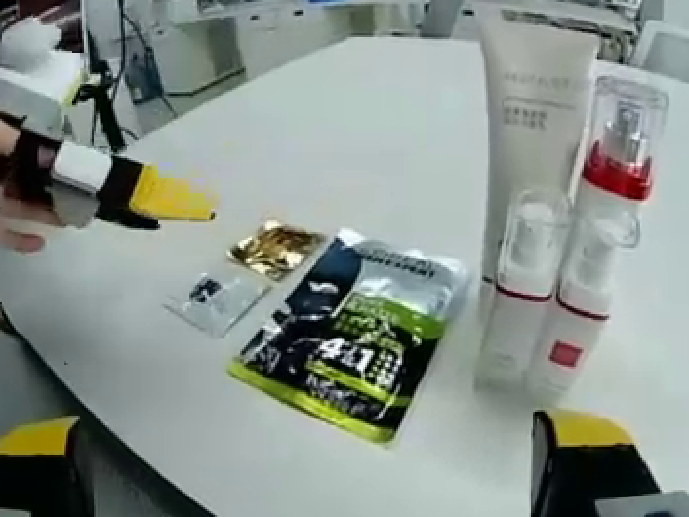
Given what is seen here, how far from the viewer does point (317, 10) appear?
2.311 metres

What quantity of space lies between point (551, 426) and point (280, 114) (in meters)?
0.619

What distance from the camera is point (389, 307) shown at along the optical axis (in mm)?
278

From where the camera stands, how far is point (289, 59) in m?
2.645

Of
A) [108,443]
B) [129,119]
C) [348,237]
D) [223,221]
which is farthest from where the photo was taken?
[129,119]

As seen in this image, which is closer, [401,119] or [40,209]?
[40,209]

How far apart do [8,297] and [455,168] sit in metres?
0.502

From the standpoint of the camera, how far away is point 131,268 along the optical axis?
34.6cm

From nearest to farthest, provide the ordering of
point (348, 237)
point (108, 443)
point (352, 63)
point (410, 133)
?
point (108, 443) < point (348, 237) < point (410, 133) < point (352, 63)

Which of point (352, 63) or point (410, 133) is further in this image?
point (352, 63)

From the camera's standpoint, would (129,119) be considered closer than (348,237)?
No

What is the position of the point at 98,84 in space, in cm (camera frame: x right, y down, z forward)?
(-39.1, -27.8, 53.2)

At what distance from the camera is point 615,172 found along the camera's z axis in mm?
159

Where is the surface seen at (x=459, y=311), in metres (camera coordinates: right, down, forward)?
(0.079, 0.036, 0.273)

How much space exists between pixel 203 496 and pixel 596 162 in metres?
0.259

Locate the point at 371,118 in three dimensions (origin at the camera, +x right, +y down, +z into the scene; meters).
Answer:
(0.041, -0.201, 0.567)

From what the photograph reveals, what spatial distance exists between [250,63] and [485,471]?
3.202 metres

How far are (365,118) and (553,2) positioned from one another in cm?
278.7

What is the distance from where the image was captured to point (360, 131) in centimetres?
52.9

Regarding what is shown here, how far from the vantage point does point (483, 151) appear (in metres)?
0.453

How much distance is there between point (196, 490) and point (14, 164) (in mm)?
224

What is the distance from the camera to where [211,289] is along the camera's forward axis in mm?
315

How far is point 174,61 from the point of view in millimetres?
3133
